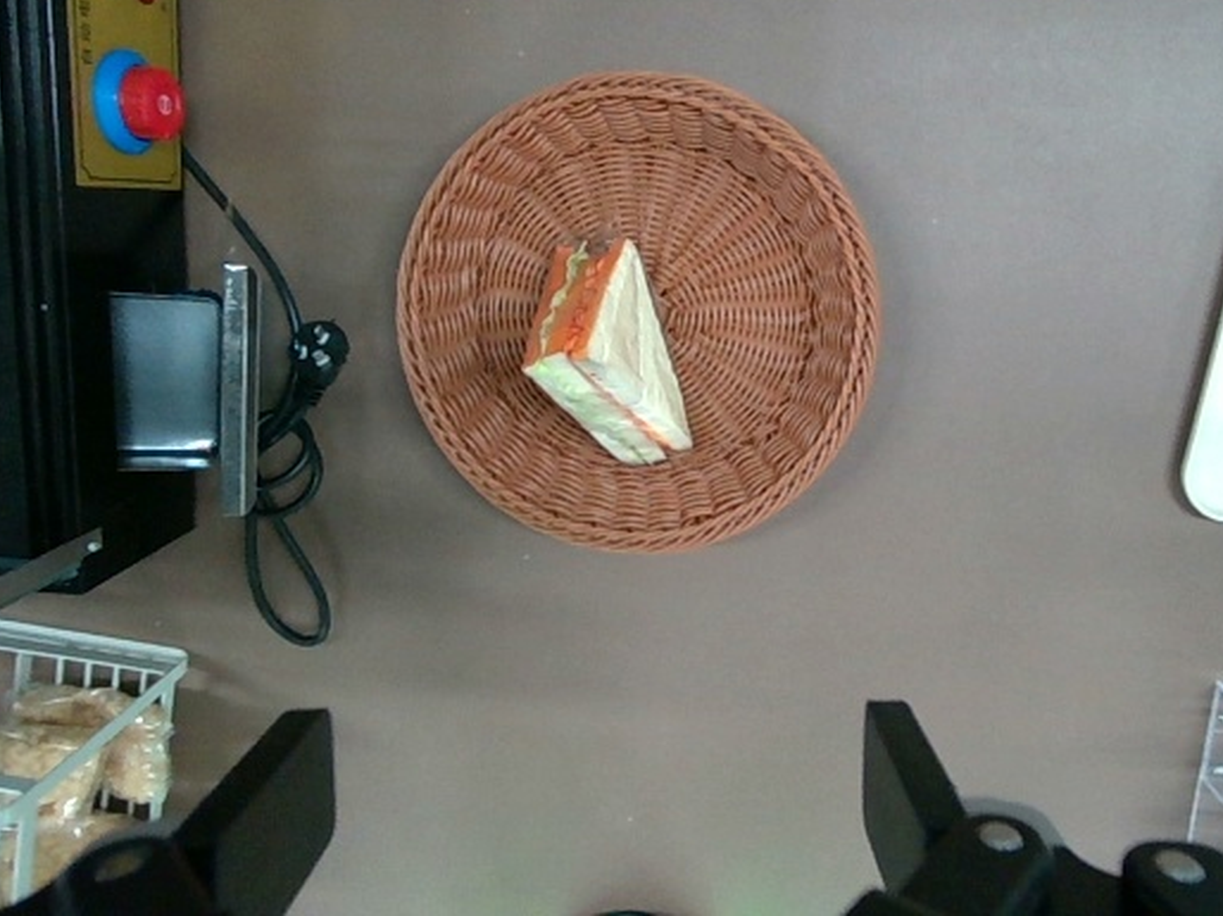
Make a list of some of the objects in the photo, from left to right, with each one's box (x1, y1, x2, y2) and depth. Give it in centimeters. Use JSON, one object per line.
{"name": "packaged bread", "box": [12, 685, 171, 804], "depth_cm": 60.5}
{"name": "brown wicker basket", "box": [397, 74, 878, 552], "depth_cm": 59.0}
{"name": "sandwich wedge", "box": [523, 238, 692, 464], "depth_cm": 48.7}

